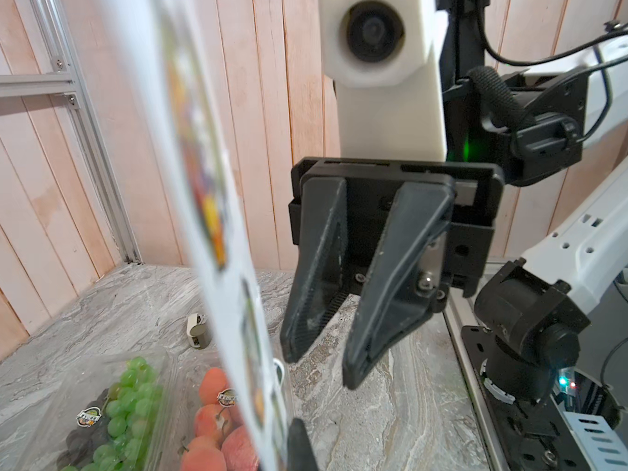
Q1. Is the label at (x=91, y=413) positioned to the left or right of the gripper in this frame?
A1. left

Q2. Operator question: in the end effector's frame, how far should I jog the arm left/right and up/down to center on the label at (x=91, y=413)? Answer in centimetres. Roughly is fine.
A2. left 21 / down 20

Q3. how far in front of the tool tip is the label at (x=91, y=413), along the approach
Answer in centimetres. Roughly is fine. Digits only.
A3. 16

